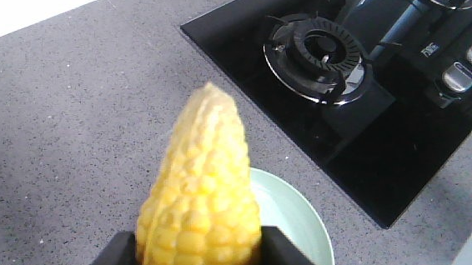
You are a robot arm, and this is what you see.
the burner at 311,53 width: 17 cm
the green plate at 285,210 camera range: 48 cm
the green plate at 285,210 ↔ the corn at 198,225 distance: 40 cm
